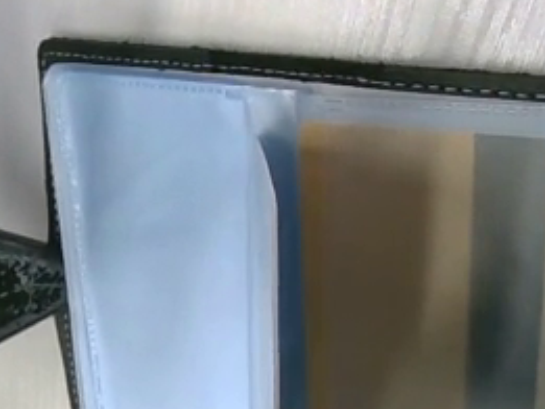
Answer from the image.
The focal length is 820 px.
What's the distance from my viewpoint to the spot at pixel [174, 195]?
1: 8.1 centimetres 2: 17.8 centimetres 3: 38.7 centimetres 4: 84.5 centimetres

2: 17.8 centimetres

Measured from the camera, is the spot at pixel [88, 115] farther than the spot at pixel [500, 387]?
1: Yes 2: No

1: Yes

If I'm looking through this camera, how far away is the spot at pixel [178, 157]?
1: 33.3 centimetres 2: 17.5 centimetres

2: 17.5 centimetres

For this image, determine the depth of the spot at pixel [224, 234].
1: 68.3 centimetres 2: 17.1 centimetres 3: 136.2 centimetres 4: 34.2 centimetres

2: 17.1 centimetres

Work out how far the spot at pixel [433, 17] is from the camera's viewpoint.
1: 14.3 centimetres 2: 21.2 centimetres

1: 14.3 centimetres

